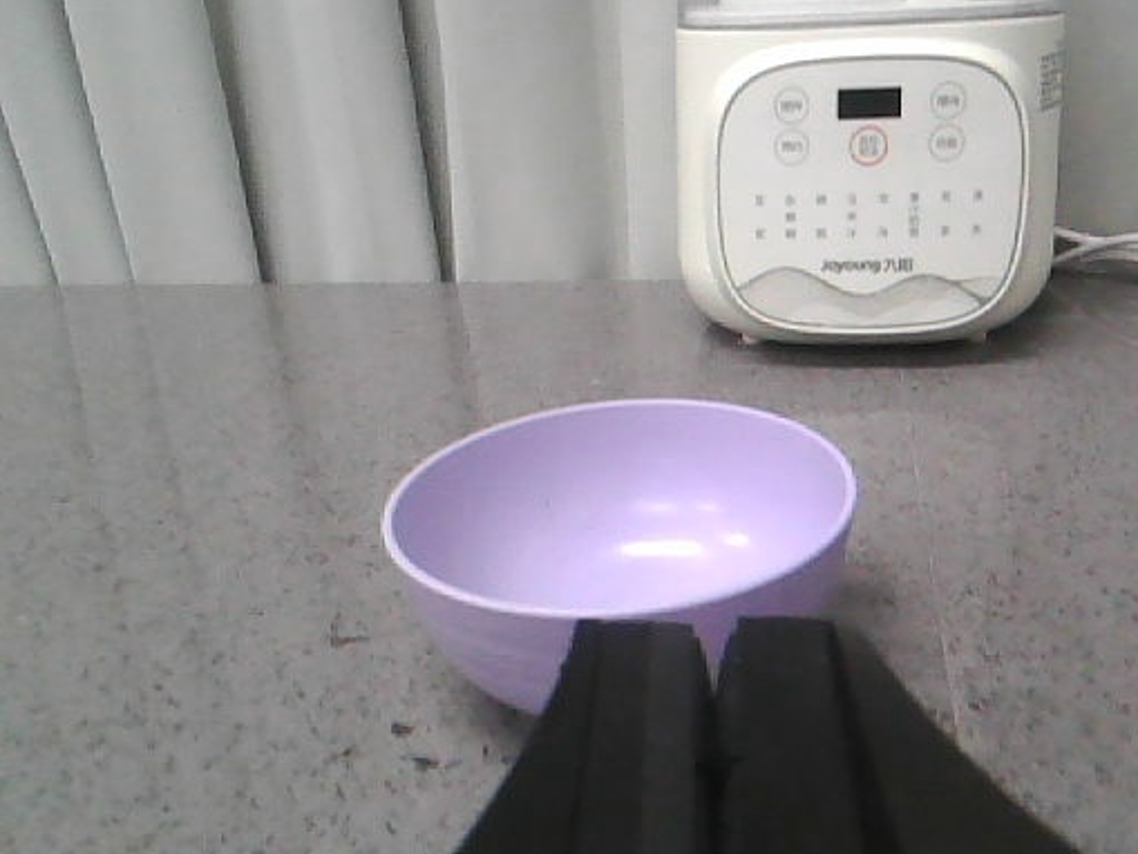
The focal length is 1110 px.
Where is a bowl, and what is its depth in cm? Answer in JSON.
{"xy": [696, 513], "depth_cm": 36.4}
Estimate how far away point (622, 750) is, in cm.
8.8
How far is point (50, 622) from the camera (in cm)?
38.0
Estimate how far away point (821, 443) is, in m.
0.34
